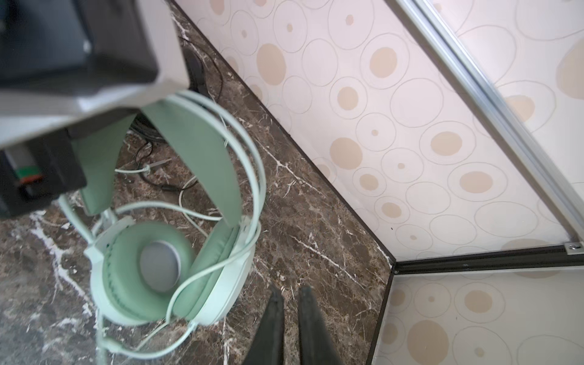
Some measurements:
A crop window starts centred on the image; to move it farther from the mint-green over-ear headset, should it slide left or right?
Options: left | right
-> right
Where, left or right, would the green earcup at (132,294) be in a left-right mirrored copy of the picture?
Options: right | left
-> right
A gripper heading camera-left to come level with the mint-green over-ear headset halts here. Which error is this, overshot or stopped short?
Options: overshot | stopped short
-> stopped short
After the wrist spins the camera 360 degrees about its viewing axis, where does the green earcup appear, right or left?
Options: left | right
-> left
